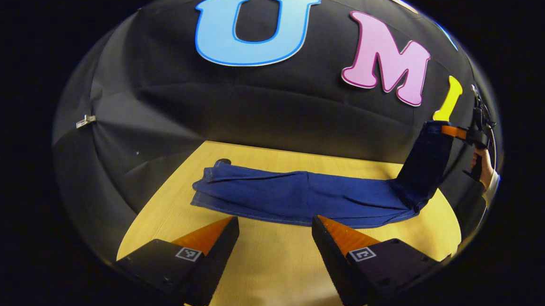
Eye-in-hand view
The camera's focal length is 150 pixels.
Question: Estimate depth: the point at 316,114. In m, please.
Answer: 0.437 m

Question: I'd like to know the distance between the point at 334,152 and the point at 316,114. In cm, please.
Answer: 22.5 cm

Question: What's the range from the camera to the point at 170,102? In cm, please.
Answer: 42.8 cm

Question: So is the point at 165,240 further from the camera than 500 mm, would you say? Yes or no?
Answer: no

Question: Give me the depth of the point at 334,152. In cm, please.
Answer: 57.6 cm

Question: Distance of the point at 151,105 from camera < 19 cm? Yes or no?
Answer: no

